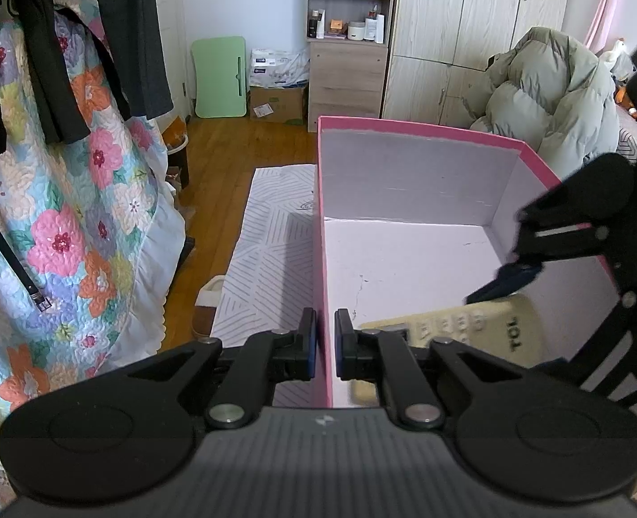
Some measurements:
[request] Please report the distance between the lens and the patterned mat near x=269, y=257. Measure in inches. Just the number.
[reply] 11.2
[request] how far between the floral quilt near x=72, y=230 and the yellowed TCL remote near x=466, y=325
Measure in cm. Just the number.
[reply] 71.8
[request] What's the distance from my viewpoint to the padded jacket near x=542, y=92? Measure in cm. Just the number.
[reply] 75.8
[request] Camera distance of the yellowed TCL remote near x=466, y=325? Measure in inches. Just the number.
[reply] 7.1
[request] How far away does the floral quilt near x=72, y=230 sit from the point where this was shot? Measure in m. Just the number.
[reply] 0.561
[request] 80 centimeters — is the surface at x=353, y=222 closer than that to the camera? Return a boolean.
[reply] True
